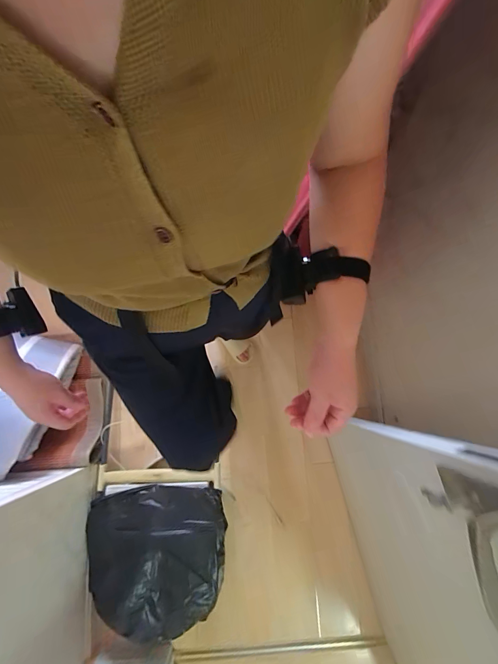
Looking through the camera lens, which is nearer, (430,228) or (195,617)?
(430,228)

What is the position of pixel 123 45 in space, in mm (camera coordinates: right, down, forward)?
(-59, -136, 148)

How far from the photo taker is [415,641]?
2.896 feet

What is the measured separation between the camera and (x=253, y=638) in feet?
3.758

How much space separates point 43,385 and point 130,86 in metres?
0.400

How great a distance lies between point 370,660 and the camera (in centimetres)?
119.5

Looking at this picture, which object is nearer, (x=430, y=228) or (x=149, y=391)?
(x=149, y=391)

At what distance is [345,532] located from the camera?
1.191 meters

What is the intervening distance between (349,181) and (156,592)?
129.8 centimetres

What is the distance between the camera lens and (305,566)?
1.194 m

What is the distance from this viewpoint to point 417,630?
870 mm

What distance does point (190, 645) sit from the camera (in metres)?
1.136

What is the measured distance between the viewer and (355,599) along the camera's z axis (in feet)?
3.841

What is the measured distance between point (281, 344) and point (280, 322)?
0.093m

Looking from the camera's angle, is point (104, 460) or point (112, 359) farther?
point (104, 460)

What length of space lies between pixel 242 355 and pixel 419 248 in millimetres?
728

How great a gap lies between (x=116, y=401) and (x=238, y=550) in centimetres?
73.9

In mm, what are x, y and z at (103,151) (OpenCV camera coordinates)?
(-82, -102, 176)

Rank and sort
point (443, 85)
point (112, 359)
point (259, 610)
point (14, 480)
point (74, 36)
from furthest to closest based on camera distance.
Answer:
point (259, 610) > point (14, 480) > point (443, 85) > point (112, 359) > point (74, 36)

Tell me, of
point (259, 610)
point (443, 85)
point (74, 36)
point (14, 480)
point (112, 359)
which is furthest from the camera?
point (259, 610)

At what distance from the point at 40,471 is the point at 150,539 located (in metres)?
0.449

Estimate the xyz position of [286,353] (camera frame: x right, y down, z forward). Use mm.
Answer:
(157, 87, 1300)

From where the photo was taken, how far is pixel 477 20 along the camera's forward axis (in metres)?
0.602
